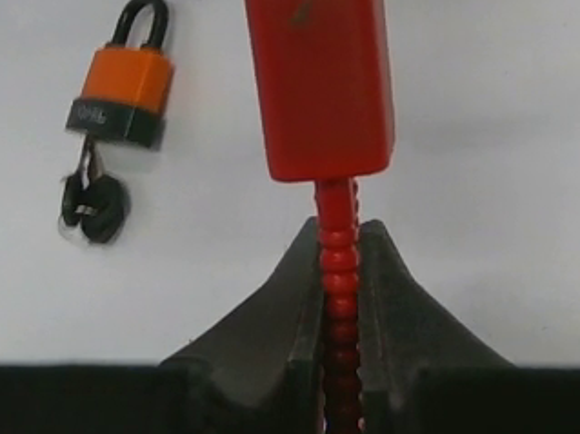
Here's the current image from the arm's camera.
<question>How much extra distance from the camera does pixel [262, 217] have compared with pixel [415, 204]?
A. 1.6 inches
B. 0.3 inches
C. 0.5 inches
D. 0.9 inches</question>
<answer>A</answer>
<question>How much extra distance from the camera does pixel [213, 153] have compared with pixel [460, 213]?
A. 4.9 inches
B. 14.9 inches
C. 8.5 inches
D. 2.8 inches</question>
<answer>D</answer>
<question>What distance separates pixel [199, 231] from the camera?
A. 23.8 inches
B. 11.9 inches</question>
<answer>B</answer>
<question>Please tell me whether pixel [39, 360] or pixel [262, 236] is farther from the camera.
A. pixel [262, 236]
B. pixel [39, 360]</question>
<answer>B</answer>
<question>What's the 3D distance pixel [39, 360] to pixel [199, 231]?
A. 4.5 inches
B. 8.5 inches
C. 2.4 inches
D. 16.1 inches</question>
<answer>A</answer>
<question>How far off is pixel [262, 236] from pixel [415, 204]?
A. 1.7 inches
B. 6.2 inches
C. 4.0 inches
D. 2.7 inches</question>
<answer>D</answer>
